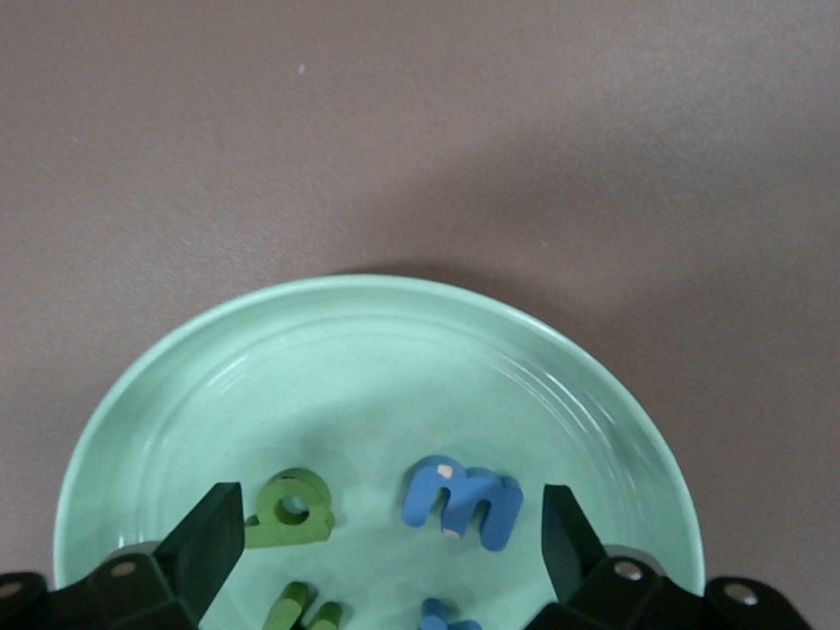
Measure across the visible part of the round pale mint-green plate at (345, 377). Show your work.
True span ≈ 17.3 cm
Edges: (75, 452), (670, 452)
Span in the image = 670 - 75 = 595 px
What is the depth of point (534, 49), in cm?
15.5
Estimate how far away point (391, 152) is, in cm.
16.1
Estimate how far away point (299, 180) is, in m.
0.16
